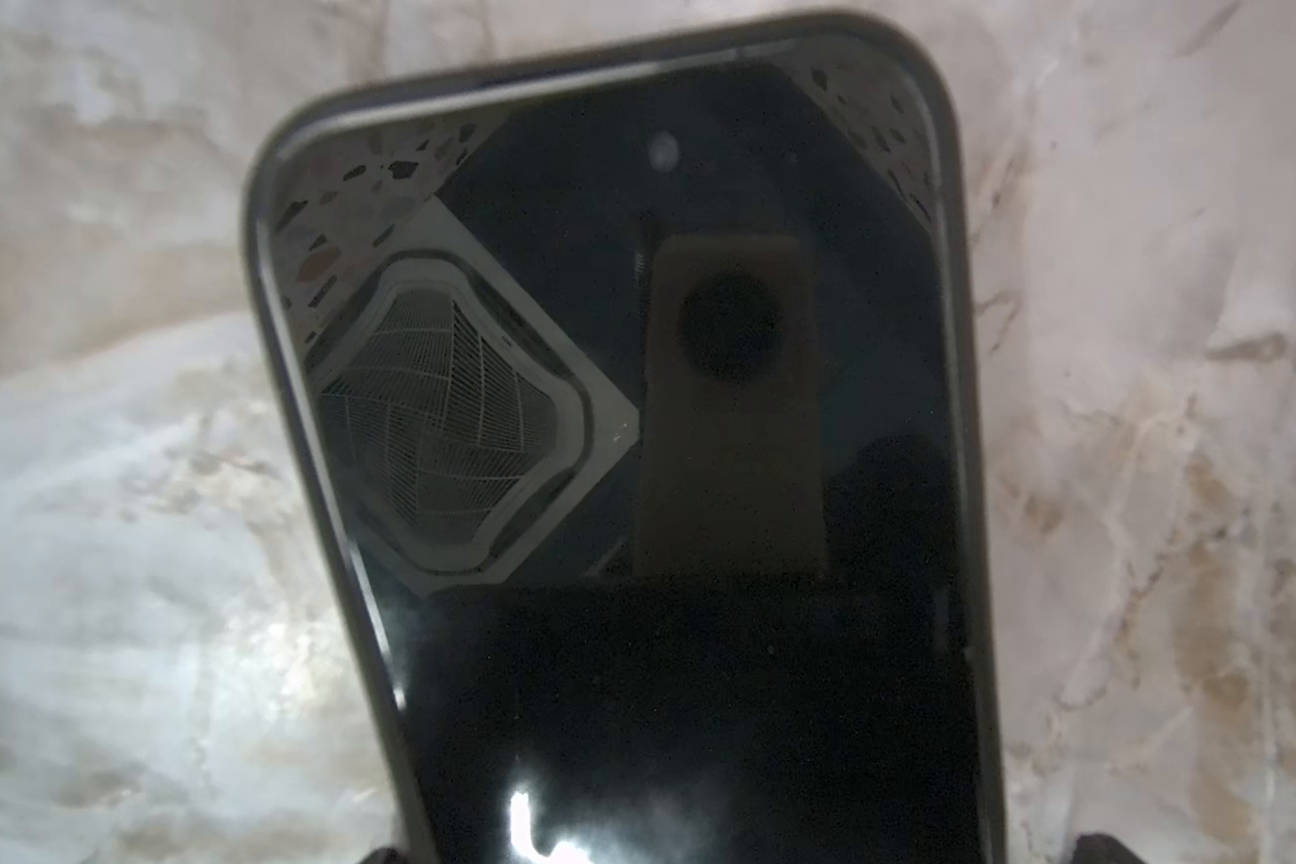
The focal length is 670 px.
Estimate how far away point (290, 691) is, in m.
0.09
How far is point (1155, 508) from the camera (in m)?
0.09
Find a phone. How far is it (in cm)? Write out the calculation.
Pixel: (613, 292)
Opposite edges: (335, 584), (984, 536)
Size in the image = sqrt((984 - 335)**2 + (584 - 536)**2) = 651 px
Physical size ~ 7.9 cm
Depth = focal length * physical size / size in the image = 670 * 7.9 / 651 = 8.1 cm
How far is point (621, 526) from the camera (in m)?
0.08
